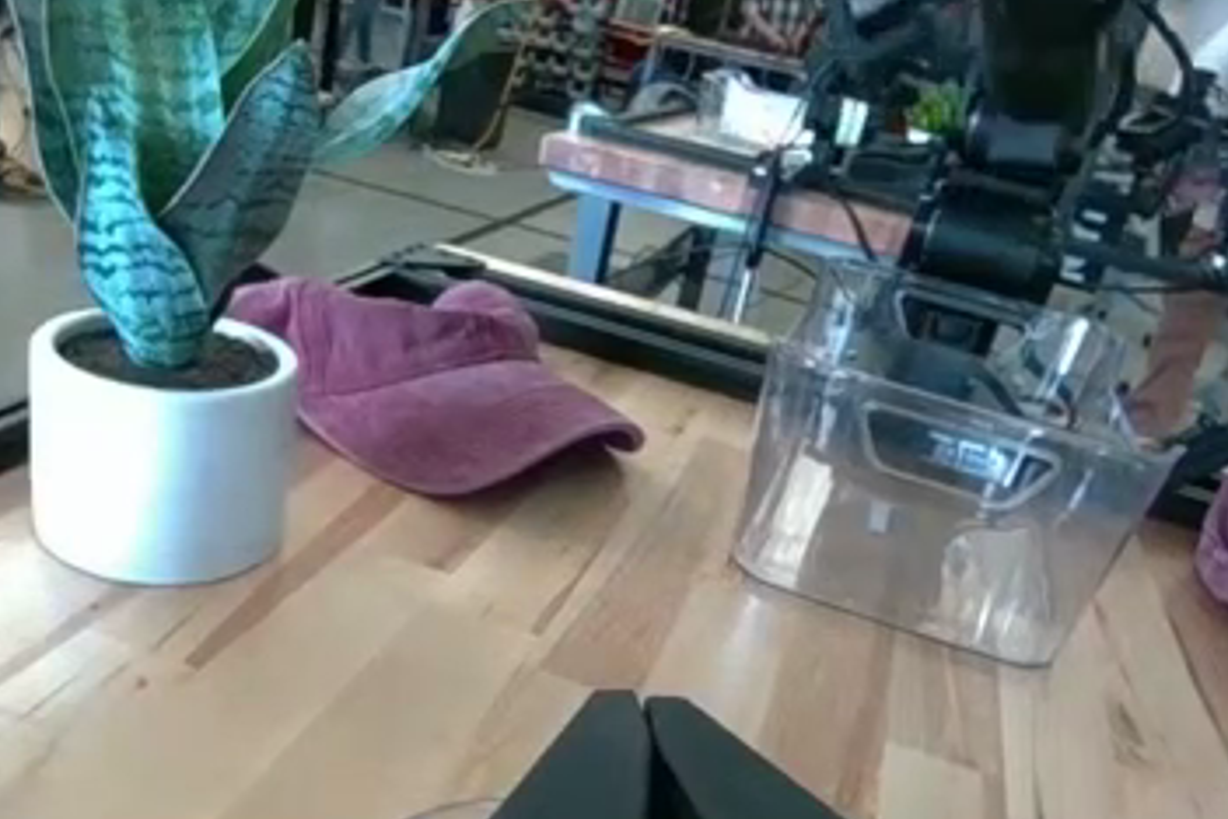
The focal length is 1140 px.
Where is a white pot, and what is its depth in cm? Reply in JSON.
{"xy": [155, 463], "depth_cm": 39.6}
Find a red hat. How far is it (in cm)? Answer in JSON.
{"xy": [435, 397], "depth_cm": 55.1}
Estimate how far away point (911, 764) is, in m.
0.410
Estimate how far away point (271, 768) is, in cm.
34.7
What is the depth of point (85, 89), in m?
0.373
